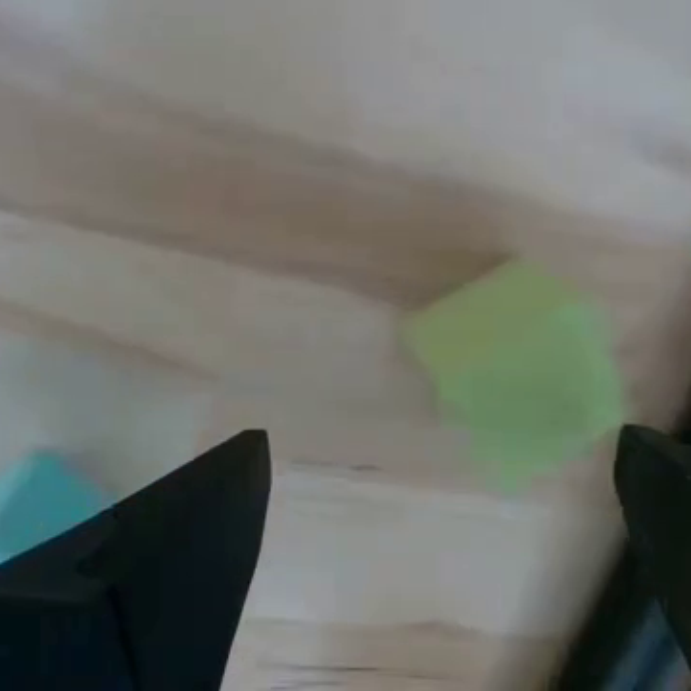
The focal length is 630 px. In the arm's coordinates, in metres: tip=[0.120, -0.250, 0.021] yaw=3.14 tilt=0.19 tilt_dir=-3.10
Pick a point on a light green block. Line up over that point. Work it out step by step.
Light green block: at (513, 327)
Going straight down, the gripper lands at: (403, 378)
Gap right in the image ≈ 0.019 m
Gap up in the image ≈ 0.015 m
Image right, in the arm's axes = (cos(yaw), sin(yaw)) = (cos(3.14), sin(3.14)) = (-1.000, 0.002)
Image up, in the arm's axes = (-sin(yaw), cos(yaw)) = (-0.002, -1.000)
Move = gap right · image right + gap up · image up = 0.019 · (-1.000, 0.002) + 0.015 · (-0.002, -1.000) = (-0.019, -0.015) m
New position = tip + move = (0.120, -0.250) + (-0.019, -0.015) = (0.101, -0.265) m
Length of the move = √((-0.019)² + (-0.015)²) = 0.024 m
Lined up before the move (within 0.02 m)? 0.024 ≥ 0.02, so no
